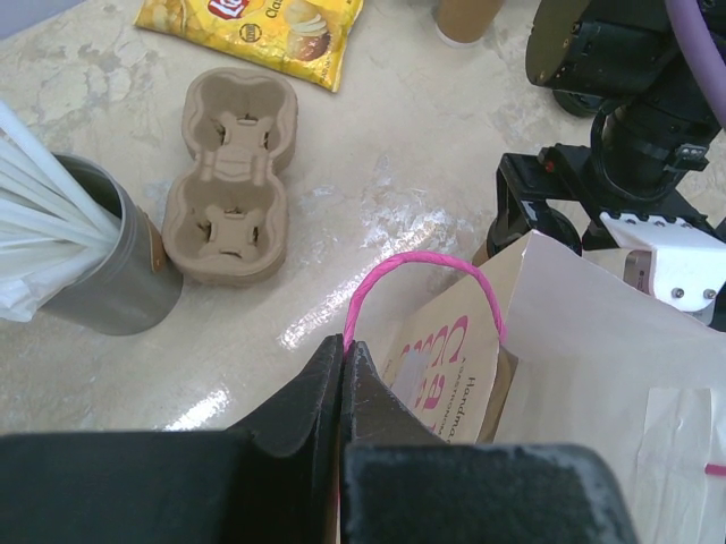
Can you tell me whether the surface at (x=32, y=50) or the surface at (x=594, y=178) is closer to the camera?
The surface at (x=594, y=178)

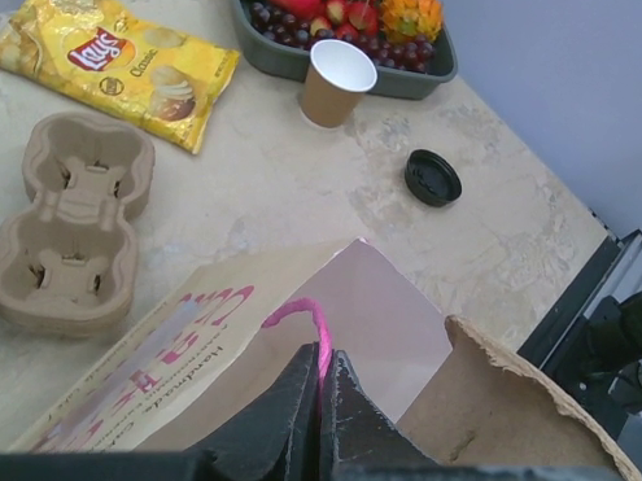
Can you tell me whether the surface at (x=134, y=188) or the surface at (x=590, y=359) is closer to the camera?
The surface at (x=134, y=188)

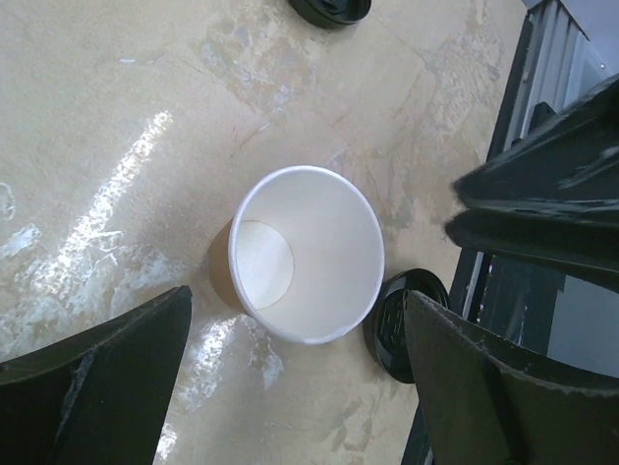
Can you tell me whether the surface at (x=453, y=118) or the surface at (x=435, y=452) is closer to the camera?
The surface at (x=435, y=452)

